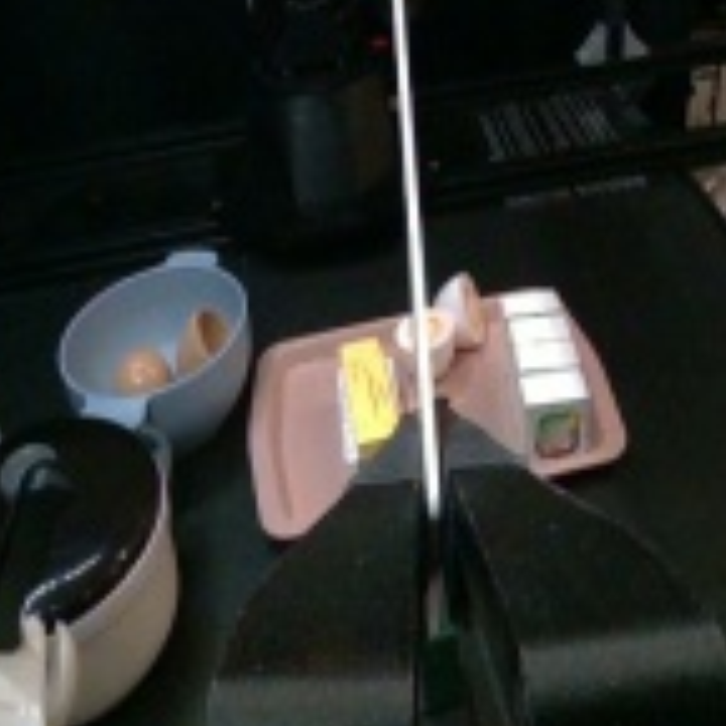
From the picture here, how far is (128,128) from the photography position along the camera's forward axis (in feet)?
2.70

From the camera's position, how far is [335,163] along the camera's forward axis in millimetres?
623

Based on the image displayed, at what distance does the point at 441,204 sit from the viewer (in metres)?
0.68

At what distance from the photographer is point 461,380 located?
50.1 cm
